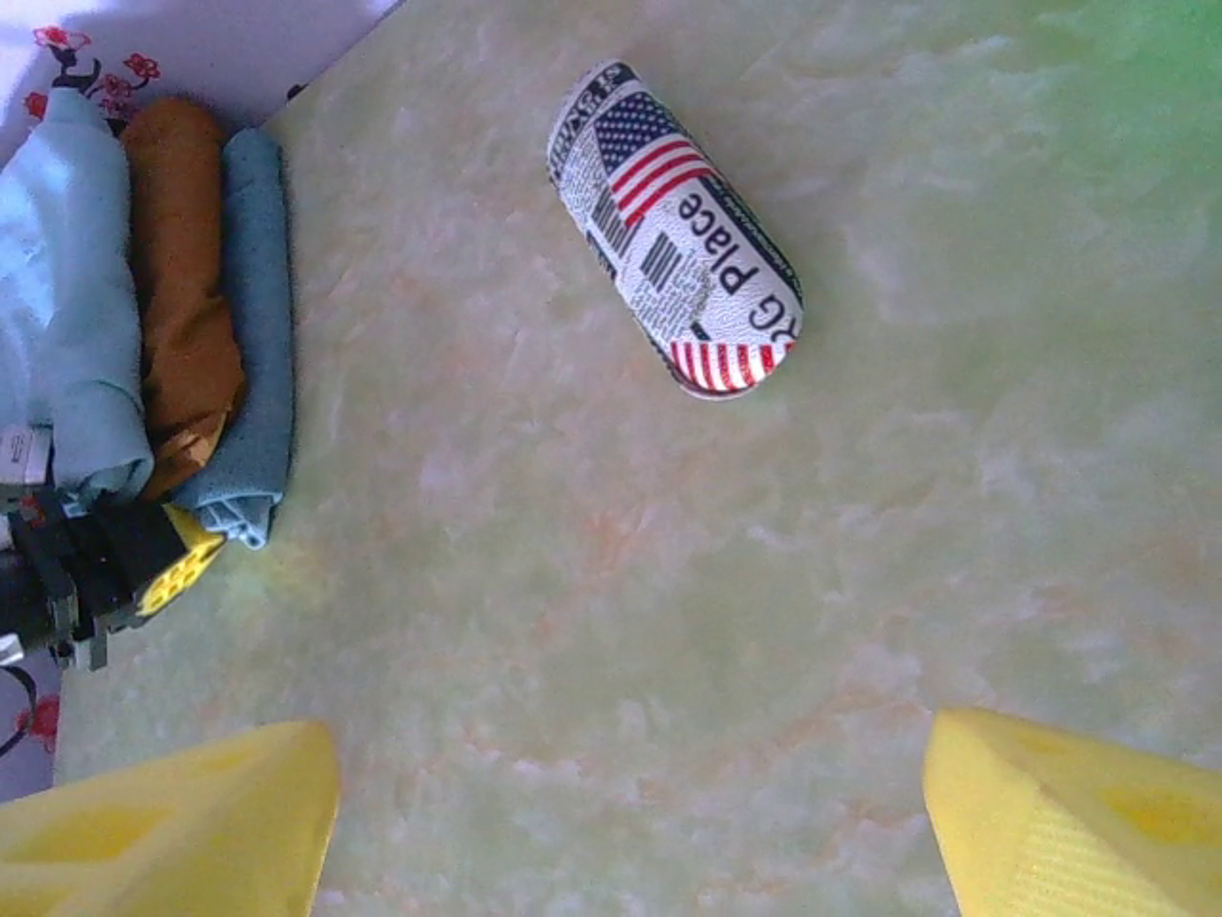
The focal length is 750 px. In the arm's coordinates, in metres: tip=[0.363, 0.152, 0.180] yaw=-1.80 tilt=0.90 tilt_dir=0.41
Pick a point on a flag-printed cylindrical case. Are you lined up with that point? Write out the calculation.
Flag-printed cylindrical case: at (674, 230)
Going straight down, the gripper lands at: (963, 680)
Error right in the image ≈ -0.066 m
Error up in the image ≈ 0.155 m
Image right, in the arm's axes = (cos(yaw), sin(yaw)) = (cos(-1.80), sin(-1.80)) = (-0.227, -0.974)
Image up, in the arm's axes = (-sin(yaw), cos(yaw)) = (0.974, -0.227)
Move = error right × image right + error up × image up = -0.066 × (-0.227, -0.974) + 0.155 × (0.974, -0.227) = (0.166, 0.029) m
New position = tip + move = (0.363, 0.152) + (0.166, 0.029) = (0.529, 0.181) m
Distance to move = √(0.166² + 0.029²) = 0.169 m
Lined up (within 0.02 m)? 0.169 ≥ 0.02, so no
